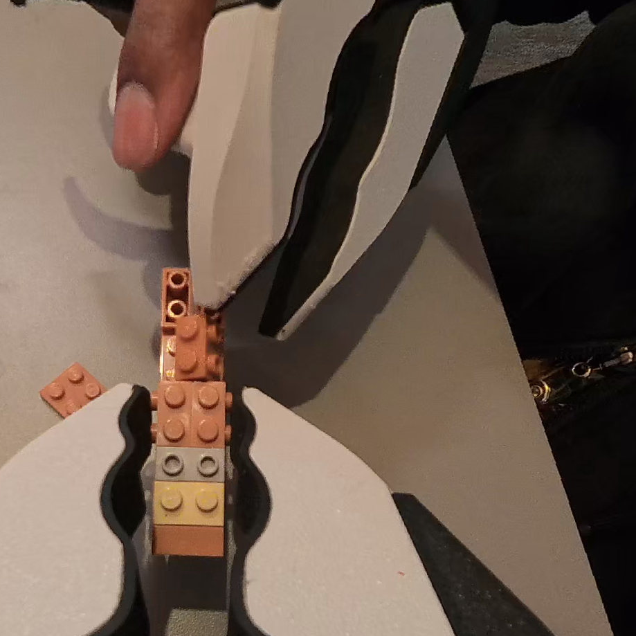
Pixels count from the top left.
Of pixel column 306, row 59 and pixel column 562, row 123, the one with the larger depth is pixel column 562, row 123.
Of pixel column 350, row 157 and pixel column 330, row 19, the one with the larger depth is pixel column 350, row 157.
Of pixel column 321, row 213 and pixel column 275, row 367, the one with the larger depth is pixel column 275, row 367.
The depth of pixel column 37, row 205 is 20.1cm.
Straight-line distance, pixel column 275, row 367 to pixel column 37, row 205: 10.7cm.
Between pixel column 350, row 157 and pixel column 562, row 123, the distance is 14.9cm.
